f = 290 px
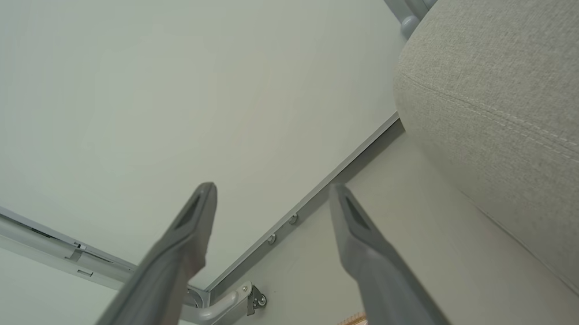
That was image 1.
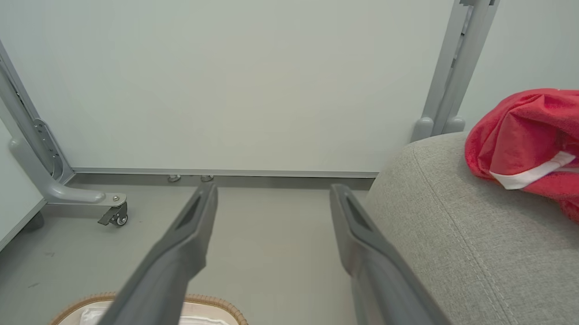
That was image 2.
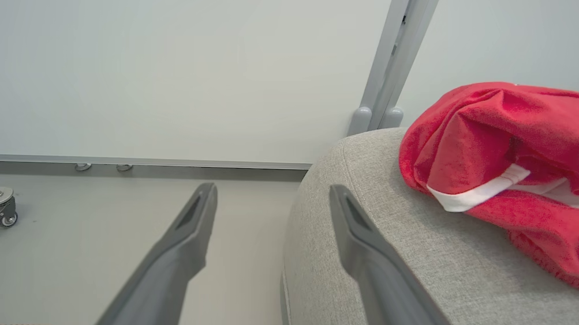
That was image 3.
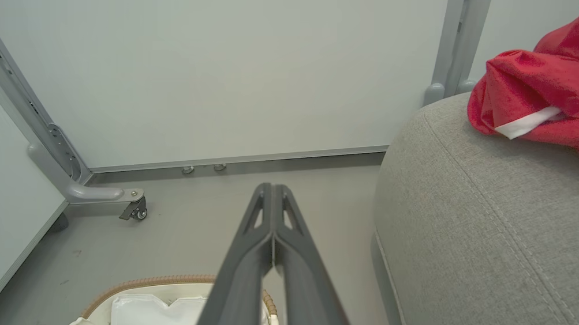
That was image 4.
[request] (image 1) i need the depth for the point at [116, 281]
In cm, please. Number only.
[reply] 70.6
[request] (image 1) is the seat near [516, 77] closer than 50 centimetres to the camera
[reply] yep
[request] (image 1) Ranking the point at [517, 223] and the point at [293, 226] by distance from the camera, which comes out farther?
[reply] point at [293, 226]
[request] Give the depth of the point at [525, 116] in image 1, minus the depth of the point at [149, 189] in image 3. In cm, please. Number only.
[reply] -44.6
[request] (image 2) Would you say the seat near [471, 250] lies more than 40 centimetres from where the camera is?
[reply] nope
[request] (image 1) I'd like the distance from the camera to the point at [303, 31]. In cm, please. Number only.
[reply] 59.8
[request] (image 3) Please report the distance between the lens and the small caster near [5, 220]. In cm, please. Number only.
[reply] 51.4
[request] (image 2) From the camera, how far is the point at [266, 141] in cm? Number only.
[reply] 72.0
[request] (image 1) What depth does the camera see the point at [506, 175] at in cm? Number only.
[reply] 24.7
